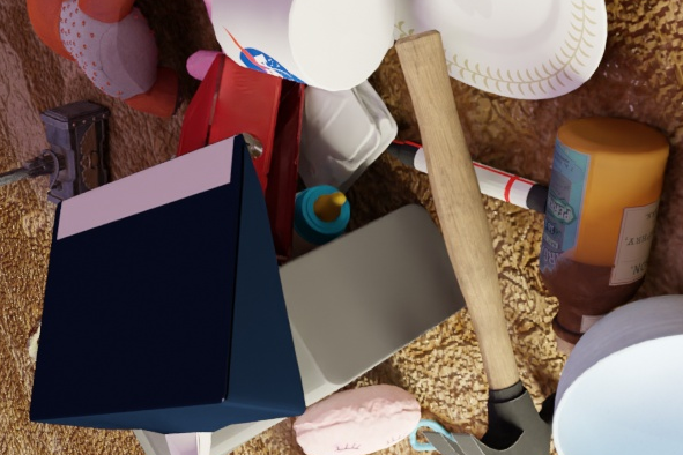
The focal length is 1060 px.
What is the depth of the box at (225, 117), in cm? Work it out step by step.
Opposite edges: (297, 84), (280, 260)
Physical size ≈ 13.7 cm
Apparent size = √((297 − 280)² + (260 − 84)²) = 177 px
Distance = focal length × physical size ÷ apparent size = 1060 × 13.7 ÷ 177 = 82.0 cm
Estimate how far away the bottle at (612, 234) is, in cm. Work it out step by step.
Opposite edges: (608, 116), (568, 350)
Physical size ≈ 15.3 cm
Apparent size = √((608 − 568)² + (350 − 116)²) = 237 px
Distance = focal length × physical size ÷ apparent size = 1060 × 15.3 ÷ 237 = 68.4 cm
